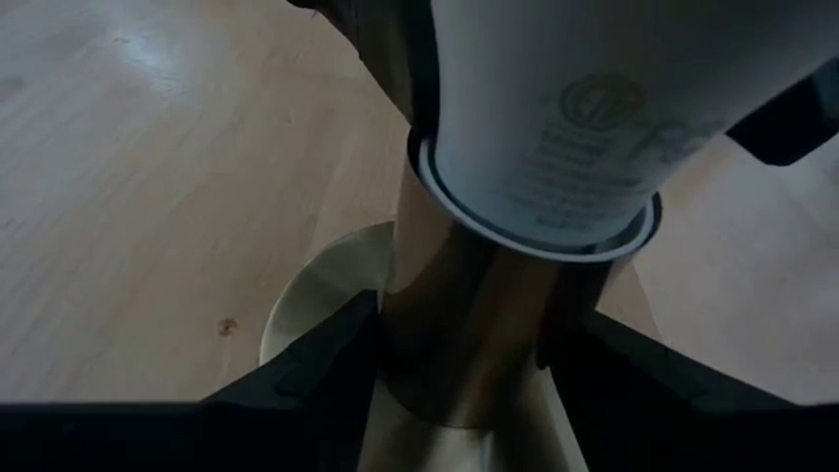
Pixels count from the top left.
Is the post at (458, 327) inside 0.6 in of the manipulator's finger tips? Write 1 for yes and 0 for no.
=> 0
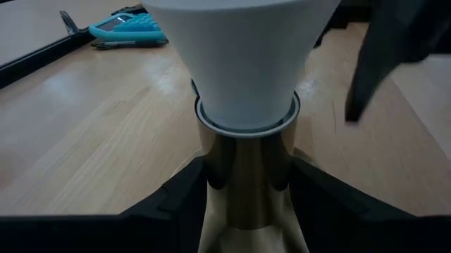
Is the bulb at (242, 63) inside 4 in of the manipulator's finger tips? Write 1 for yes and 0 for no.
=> 1
